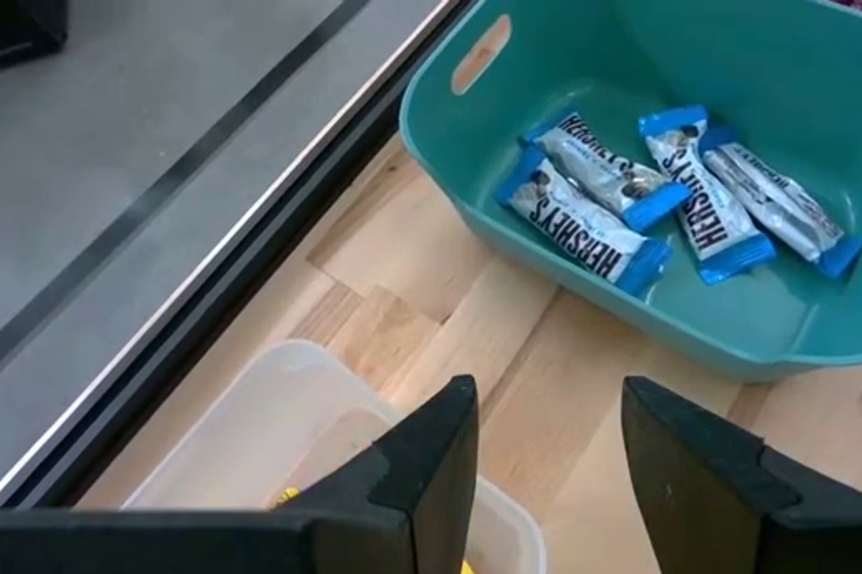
gripper aim correction toward the teal bin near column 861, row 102:
14cm to the right / 6cm up
fingers to the teal bin forward along the approach axis:
15cm
